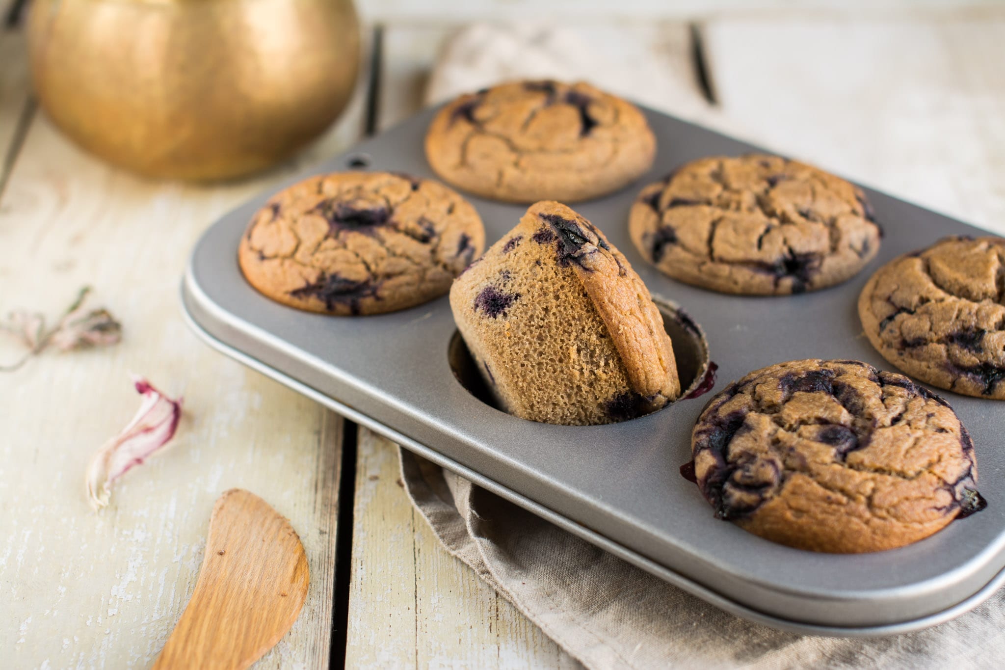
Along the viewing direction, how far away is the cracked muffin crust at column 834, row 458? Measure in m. approximately 0.334m
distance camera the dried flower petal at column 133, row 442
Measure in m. approximately 0.402m
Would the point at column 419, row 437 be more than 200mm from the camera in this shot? yes
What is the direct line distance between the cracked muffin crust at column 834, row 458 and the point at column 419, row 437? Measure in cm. approximately 10.9cm
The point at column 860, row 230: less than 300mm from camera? no
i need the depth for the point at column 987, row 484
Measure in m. approximately 0.341m
